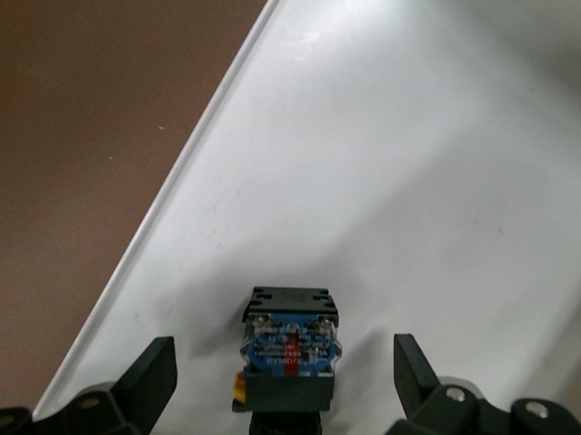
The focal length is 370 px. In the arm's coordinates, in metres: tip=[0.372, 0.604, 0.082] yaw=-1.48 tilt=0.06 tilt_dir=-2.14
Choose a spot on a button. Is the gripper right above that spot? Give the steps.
Button: at (289, 352)
Where the gripper would land: (284, 341)
Offset right in the picture ≈ 0.002 m
Offset up in the picture ≈ 0.011 m, after correcting for the viewing angle (in raw pixels, the point is below the landing spot)
Picture right, in the arm's axes = (cos(yaw), sin(yaw)) = (cos(-1.48), sin(-1.48)) = (0.091, -0.996)
Picture up, in the arm's axes = (-sin(yaw), cos(yaw)) = (0.996, 0.091)
Move = offset right × picture right + offset up × picture up = 0.002 × (0.091, -0.996) + 0.011 × (0.996, 0.091) = (0.011, -0.001) m
New position = tip + move = (0.372, 0.604) + (0.011, -0.001) = (0.383, 0.603) m
Distance to move = √(0.011² + (-0.001)²) = 0.011 m
Lined up (within 0.02 m)? 0.011 < 0.02, so yes
